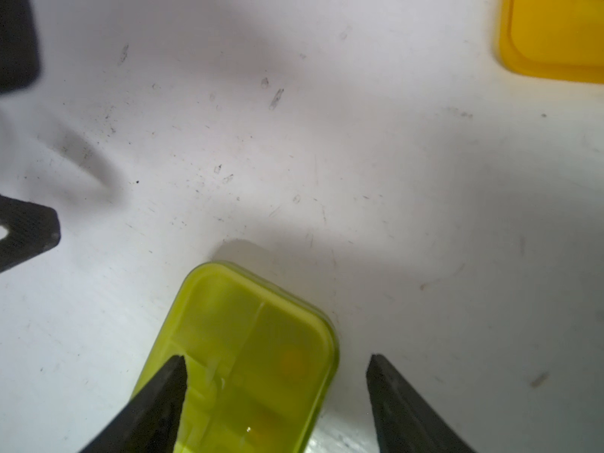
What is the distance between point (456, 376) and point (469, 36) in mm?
139

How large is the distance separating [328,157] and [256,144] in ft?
0.118

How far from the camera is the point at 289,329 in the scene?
0.101m

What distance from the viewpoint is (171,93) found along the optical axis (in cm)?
13.1

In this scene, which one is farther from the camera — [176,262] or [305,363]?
[176,262]

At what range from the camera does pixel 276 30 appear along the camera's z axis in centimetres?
13.1

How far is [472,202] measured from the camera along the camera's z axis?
0.116 metres

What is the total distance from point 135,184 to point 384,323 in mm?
138

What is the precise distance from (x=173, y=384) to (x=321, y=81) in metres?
0.134

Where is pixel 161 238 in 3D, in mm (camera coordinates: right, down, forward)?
(-72, 6, 123)

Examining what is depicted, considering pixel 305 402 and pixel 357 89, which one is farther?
pixel 357 89

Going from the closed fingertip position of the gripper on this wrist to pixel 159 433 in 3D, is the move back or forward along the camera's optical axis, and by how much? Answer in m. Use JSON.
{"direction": "back", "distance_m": 0.022}

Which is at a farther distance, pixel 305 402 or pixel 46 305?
pixel 46 305

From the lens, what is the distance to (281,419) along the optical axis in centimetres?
9.8

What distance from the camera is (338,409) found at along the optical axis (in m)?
0.112

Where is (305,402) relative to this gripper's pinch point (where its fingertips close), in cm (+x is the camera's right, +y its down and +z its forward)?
(0.9, 1.3, 0.3)

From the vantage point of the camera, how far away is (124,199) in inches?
4.99

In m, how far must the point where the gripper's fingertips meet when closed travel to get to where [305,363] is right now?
0.010

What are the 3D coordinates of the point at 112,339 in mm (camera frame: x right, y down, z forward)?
(-96, 53, 119)

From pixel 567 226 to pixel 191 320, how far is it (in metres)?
0.157

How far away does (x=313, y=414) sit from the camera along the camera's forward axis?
0.328 feet

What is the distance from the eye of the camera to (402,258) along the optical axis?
116 millimetres

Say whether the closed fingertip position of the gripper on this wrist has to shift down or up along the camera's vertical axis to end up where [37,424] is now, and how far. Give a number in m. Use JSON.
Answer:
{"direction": "down", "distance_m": 0.045}

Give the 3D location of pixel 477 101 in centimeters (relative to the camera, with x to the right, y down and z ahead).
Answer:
(7.7, -5.2, 12.0)

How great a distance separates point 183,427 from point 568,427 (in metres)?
0.148
